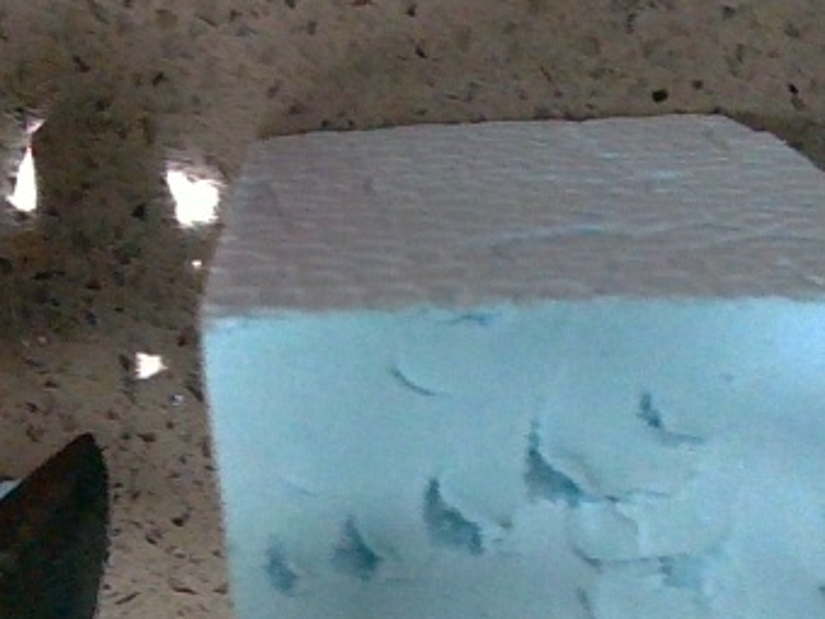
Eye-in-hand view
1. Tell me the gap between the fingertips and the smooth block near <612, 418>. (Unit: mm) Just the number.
35
